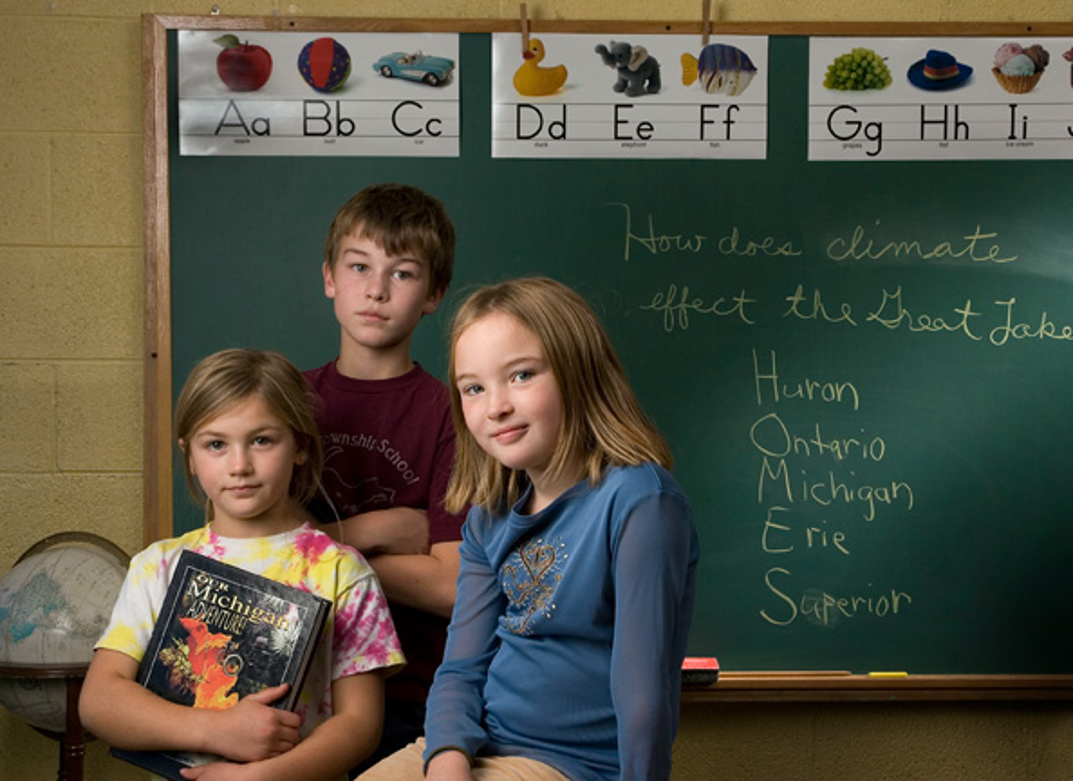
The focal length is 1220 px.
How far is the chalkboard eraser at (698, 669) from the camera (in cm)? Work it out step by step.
Endpoints: (681, 671), (719, 671)
Actual size: about 8.5 cm
Size in pixels = 719 - 681 = 38 px
Depth = focal length * actual size / size in pixels = 1220 * 8.5 / 38 = 272.9 cm
